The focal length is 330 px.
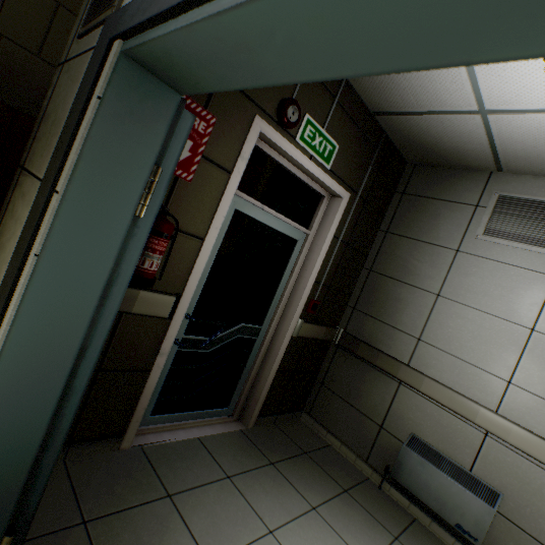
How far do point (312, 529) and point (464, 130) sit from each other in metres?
3.33

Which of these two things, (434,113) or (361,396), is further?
(361,396)

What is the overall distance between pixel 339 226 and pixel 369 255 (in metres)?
0.77

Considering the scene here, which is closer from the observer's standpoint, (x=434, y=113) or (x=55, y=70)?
(x=55, y=70)

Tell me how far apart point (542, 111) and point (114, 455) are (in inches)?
148

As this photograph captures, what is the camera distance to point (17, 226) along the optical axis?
1.25 metres

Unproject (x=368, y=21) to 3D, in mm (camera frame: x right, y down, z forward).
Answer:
(141, -366, 462)

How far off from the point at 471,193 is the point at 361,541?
321 centimetres

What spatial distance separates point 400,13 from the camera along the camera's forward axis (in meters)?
0.43

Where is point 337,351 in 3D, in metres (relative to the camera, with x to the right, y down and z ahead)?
(0.77, 0.93, 3.81)

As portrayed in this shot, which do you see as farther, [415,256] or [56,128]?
[415,256]

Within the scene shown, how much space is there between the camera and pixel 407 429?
10.2 ft

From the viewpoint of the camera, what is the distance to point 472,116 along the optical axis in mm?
2436

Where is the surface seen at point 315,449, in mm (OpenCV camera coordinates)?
(458, 1829, 3355)

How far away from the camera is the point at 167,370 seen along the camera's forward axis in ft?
8.67

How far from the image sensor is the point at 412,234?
351cm

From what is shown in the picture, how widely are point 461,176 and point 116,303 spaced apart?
3483mm

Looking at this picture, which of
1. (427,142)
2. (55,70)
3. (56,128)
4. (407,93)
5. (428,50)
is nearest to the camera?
(428,50)

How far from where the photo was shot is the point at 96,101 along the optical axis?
3.15 feet

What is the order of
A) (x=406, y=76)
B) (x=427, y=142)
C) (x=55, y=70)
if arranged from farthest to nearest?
(x=427, y=142) > (x=406, y=76) > (x=55, y=70)

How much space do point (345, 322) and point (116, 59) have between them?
11.1 feet

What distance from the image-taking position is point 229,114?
2.14m

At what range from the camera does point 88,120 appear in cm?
96
